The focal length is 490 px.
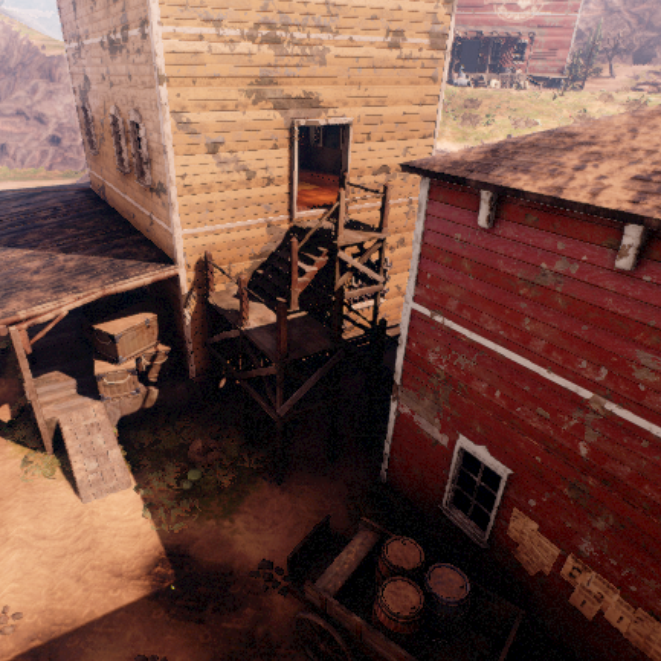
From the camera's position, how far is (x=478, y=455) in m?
7.63

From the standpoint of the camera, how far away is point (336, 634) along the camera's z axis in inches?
278

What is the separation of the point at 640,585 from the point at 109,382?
10.9m

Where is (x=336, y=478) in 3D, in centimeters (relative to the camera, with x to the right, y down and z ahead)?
(11, 350, 1142)

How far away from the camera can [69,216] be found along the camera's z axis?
51.8 feet

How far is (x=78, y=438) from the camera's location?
1107cm

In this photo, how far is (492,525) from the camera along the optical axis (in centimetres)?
772

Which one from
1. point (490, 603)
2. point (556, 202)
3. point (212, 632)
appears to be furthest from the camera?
point (212, 632)

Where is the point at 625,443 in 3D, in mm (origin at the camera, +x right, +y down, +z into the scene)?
(3290, 1288, 5786)

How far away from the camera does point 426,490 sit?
29.2 feet

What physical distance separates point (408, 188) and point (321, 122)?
12.4ft

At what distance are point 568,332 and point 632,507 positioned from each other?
2.13 m

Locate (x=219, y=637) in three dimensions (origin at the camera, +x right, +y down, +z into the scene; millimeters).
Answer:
(-1896, 5192, 7897)

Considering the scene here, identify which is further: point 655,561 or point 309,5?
point 309,5

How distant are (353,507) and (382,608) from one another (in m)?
3.98

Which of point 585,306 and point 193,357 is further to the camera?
point 193,357

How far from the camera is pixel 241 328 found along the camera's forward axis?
1063 cm

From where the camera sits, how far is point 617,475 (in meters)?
5.94

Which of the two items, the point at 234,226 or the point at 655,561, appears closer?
the point at 655,561

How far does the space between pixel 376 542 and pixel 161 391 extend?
727 centimetres

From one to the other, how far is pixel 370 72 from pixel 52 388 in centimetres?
1149

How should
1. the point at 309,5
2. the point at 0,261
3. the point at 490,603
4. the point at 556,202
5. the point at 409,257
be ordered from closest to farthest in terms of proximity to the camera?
the point at 556,202, the point at 490,603, the point at 309,5, the point at 0,261, the point at 409,257

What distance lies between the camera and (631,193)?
524 cm
